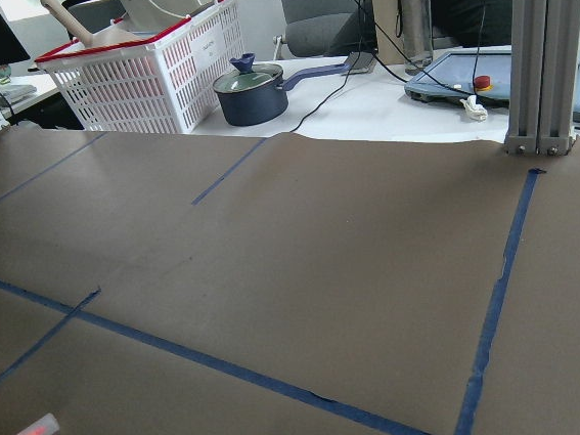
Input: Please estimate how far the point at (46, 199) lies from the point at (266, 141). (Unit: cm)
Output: 37.4 cm.
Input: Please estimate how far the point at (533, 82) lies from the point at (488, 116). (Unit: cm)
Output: 38.6 cm.
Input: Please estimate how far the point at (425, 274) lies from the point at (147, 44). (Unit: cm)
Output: 79.2 cm.
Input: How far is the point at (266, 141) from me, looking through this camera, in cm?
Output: 76.5 cm.
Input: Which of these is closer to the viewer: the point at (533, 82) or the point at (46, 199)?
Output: The point at (533, 82).
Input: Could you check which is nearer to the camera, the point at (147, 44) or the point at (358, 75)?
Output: The point at (147, 44).
